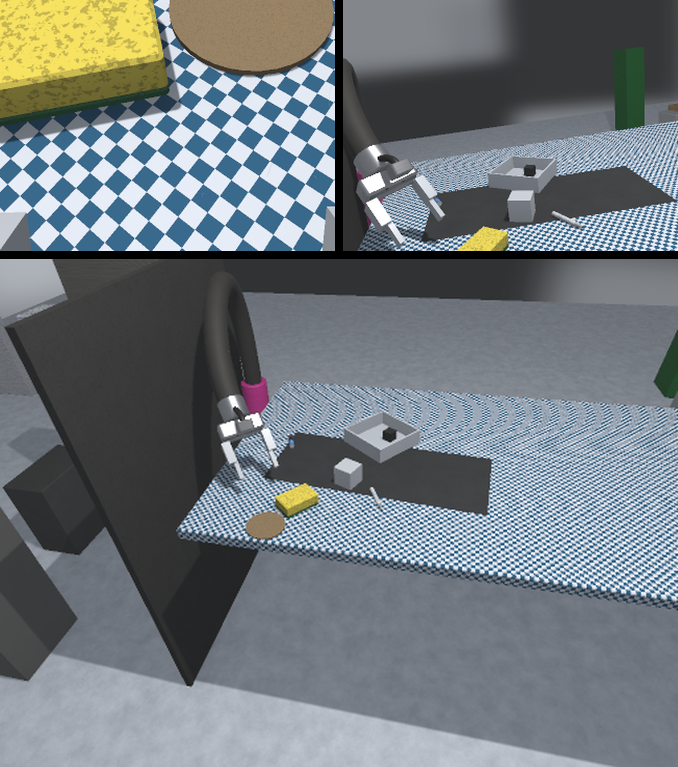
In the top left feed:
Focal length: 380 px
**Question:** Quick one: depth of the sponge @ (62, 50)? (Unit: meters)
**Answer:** 0.164

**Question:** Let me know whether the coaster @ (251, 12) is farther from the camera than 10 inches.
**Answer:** Nope.

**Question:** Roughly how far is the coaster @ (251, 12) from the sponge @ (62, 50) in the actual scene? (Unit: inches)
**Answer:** 4.0

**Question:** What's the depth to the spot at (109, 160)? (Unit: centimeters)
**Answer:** 17.3

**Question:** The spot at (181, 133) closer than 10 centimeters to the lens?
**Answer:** Nope.

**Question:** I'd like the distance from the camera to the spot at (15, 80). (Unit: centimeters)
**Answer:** 15.9

